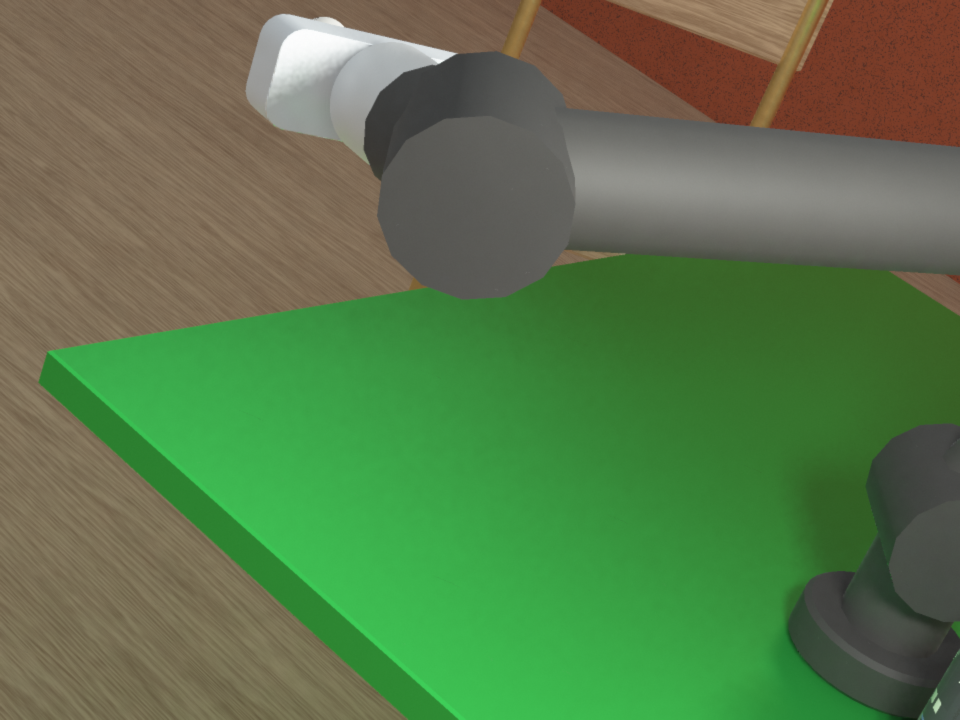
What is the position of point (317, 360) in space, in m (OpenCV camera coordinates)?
(-0.125, 0.000, 1.427)

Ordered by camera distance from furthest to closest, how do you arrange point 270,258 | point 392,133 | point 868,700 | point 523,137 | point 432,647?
point 270,258
point 868,700
point 432,647
point 392,133
point 523,137

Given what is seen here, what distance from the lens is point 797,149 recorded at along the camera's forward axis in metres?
0.995

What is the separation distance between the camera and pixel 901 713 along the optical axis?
4.184ft

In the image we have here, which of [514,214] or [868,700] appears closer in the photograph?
[514,214]

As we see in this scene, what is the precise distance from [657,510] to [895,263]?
423 millimetres

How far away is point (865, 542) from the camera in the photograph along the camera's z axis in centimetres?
149.4

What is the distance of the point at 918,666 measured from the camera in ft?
4.199

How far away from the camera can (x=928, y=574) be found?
123.7cm

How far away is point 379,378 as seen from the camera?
1.438 metres

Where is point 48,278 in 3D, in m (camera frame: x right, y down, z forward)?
(-0.639, -0.121, 2.746)

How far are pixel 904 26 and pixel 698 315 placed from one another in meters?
2.732

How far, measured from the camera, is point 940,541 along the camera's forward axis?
122.5 centimetres

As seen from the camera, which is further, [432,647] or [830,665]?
[830,665]

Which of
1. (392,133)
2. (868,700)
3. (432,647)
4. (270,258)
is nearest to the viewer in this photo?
(392,133)

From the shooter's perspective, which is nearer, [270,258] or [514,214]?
[514,214]

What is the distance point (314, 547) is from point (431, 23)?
346.6cm

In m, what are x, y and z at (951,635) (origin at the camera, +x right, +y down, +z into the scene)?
(0.339, 0.198, 1.335)

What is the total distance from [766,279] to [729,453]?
432 mm

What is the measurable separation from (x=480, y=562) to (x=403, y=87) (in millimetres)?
401

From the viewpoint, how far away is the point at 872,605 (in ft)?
4.210

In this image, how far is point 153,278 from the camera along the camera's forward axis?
9.400 ft

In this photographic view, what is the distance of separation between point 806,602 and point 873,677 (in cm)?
7.4
